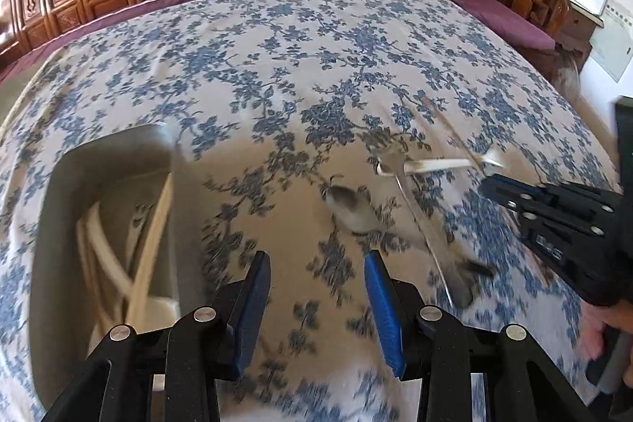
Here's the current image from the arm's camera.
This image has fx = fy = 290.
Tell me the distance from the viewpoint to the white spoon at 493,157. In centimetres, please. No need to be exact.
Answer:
Roughly 23 cm from the viewpoint.
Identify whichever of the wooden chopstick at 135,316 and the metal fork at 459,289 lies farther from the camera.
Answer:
Farther: the metal fork
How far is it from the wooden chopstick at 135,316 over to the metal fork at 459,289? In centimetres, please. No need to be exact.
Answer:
Somewhere around 22 cm.
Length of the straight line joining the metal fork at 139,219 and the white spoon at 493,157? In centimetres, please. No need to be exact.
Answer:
The distance is about 31 cm.
